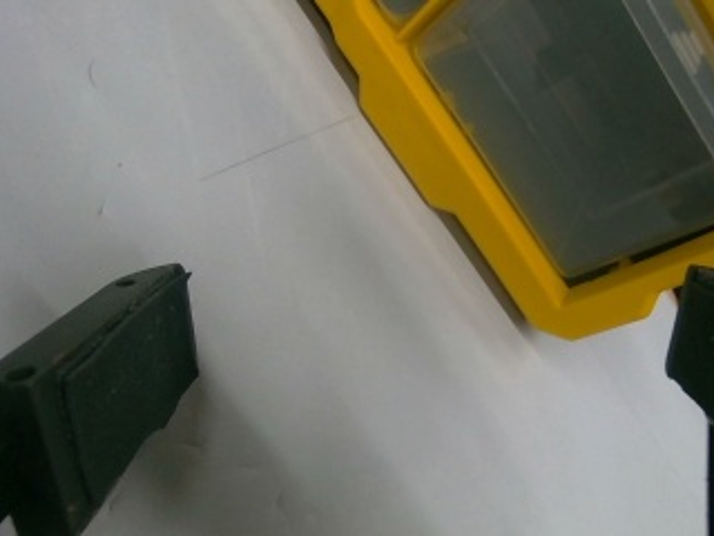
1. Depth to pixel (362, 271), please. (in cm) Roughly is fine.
~16 cm.
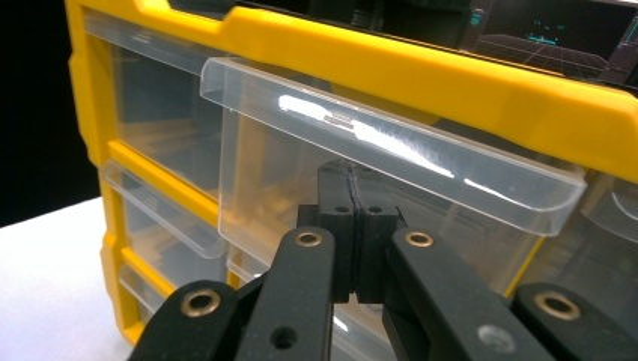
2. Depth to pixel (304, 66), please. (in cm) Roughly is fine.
~11 cm.
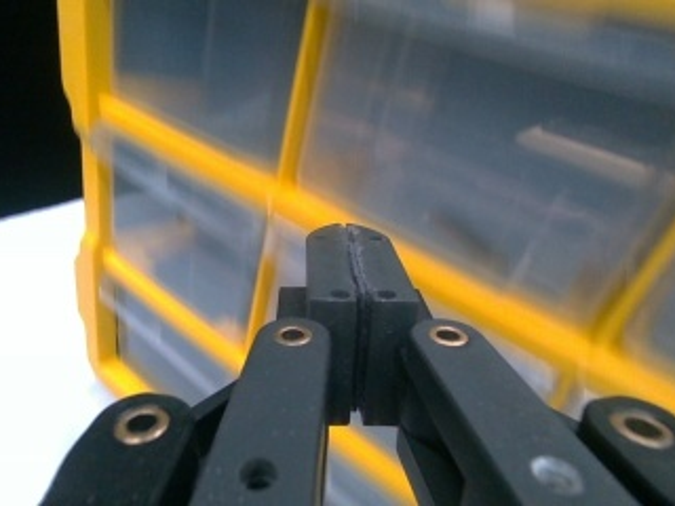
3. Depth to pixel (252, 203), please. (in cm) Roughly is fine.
~19 cm.
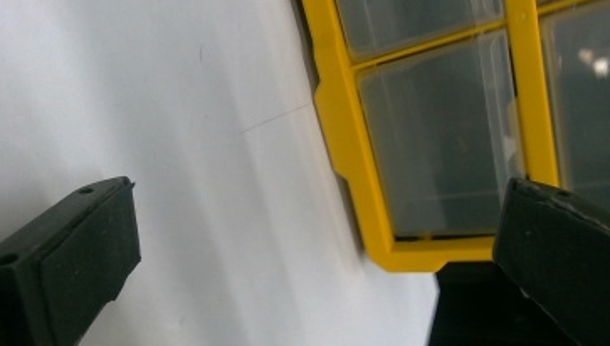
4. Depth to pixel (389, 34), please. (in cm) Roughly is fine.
~21 cm.
